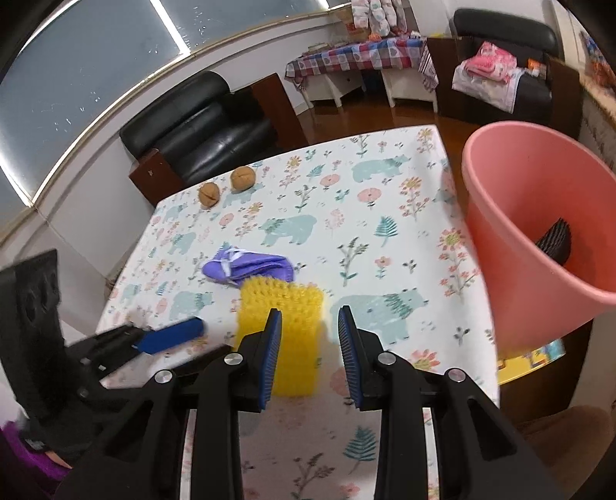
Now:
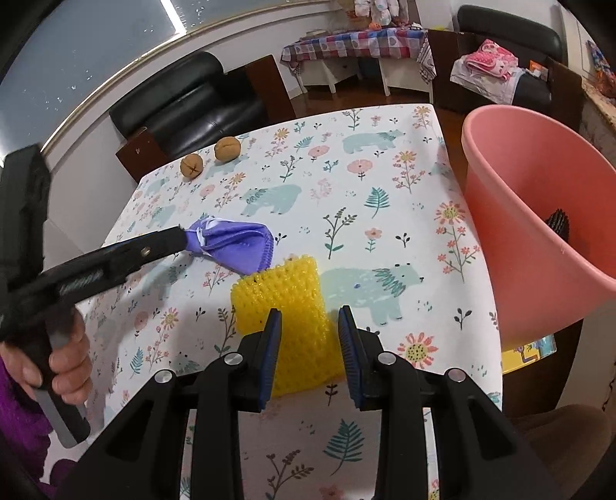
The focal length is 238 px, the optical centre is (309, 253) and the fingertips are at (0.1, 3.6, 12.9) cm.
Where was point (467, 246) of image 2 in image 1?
[466, 271]
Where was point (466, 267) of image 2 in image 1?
[465, 290]
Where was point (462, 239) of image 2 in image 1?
[462, 264]
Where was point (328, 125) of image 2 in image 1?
[338, 153]
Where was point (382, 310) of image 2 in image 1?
[391, 331]
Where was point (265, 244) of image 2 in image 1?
[286, 275]
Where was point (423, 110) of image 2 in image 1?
[426, 133]
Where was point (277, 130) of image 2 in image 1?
[289, 159]
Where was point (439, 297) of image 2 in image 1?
[441, 318]
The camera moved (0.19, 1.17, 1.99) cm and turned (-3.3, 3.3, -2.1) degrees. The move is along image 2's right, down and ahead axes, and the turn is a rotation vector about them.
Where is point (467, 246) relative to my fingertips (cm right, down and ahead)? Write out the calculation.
Match in image 1: (466, 271)
Lens distortion: too large to triangulate
Depth by eye ≈ 12.0 cm
Right of the camera ≈ 9.5 cm
Down from the camera ≈ -0.4 cm
From the fingertips = (right, down, depth) - fingertips = (9.5, -0.4, 12.0) - (0.1, 3.6, 12.9) = (9.4, -4.0, -0.9) cm
Would closing now pinch that exact spot? no
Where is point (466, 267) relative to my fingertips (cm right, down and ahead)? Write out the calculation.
Match in image 1: (465, 290)
Lens distortion: too large to triangulate
Depth by eye ≈ 11.4 cm
Right of the camera ≈ 8.9 cm
Down from the camera ≈ 0.8 cm
From the fingertips = (right, down, depth) - fingertips = (8.9, 0.8, 11.4) - (0.1, 3.6, 12.9) = (8.8, -2.8, -1.5) cm
Would closing now pinch that exact spot? no
